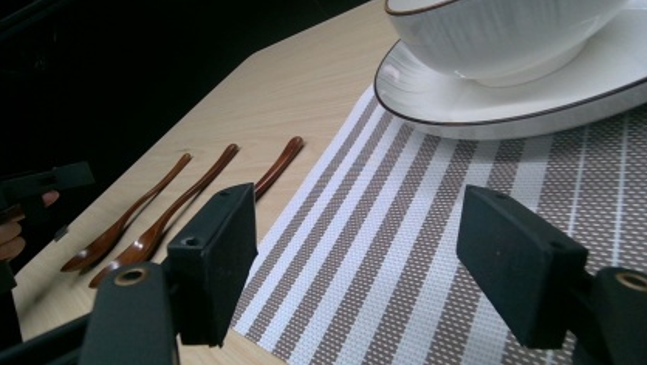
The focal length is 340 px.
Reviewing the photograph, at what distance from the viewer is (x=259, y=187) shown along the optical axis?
0.26m

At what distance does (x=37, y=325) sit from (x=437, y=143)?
395mm

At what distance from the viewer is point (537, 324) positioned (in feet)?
0.22

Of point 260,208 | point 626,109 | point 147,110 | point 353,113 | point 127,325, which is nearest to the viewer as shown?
point 127,325

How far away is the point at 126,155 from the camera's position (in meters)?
1.14

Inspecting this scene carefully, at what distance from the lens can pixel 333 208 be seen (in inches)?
8.07

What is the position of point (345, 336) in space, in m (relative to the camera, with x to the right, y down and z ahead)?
(0.009, 0.064, 0.140)

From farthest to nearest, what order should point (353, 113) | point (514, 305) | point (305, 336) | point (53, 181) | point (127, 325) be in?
point (53, 181)
point (353, 113)
point (305, 336)
point (514, 305)
point (127, 325)

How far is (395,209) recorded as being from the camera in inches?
6.93

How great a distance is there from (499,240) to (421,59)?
0.419 ft

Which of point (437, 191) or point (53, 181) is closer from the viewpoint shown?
point (437, 191)

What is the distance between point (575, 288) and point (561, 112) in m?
0.08

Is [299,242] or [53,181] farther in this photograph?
[53,181]

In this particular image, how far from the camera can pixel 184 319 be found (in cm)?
7.1

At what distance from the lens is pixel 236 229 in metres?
0.08

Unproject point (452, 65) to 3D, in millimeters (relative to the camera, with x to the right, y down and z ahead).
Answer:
(63, -57, 163)

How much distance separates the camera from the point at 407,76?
0.23 metres

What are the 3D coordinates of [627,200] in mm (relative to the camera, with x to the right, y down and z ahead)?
(108, 6, 118)

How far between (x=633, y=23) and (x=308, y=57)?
1.229 ft

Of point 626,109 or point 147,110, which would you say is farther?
point 147,110

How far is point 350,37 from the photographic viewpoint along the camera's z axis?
17.33 inches

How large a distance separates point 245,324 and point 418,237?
0.328 ft

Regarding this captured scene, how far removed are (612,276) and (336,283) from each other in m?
0.12
